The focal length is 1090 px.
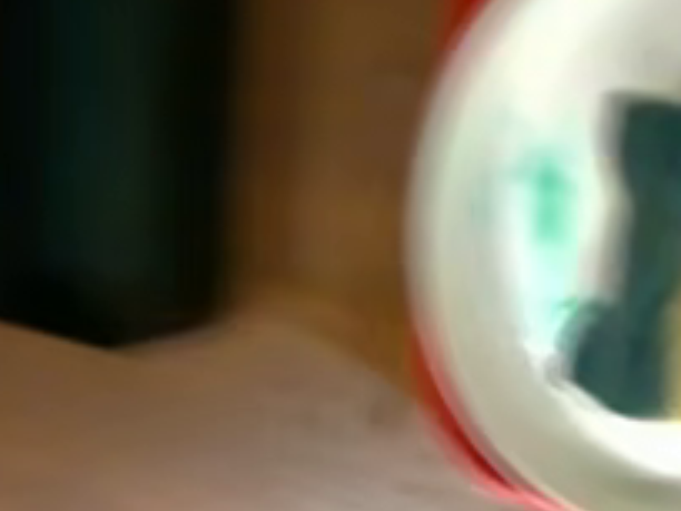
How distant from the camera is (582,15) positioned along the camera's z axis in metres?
0.349

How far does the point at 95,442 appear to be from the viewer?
59.0 cm

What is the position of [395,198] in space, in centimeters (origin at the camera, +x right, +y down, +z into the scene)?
(2.3, -2.2, 42.5)

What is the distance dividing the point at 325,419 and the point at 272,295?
0.200 feet

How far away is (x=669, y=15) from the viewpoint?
32.7 centimetres

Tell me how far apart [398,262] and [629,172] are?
0.449 ft

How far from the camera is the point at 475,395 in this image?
1.198ft

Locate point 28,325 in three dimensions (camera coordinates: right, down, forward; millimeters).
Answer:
(-150, 36, 580)

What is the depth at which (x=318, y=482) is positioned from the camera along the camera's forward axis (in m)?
0.457

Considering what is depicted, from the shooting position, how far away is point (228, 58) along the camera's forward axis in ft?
1.626

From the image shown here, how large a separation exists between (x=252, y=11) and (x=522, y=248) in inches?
7.43

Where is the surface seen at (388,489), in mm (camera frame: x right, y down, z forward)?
(20, 92, 425)

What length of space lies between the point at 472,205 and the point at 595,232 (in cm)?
5.2

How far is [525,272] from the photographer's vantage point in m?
0.367

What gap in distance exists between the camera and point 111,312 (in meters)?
0.539

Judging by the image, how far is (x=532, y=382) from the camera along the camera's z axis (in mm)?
360
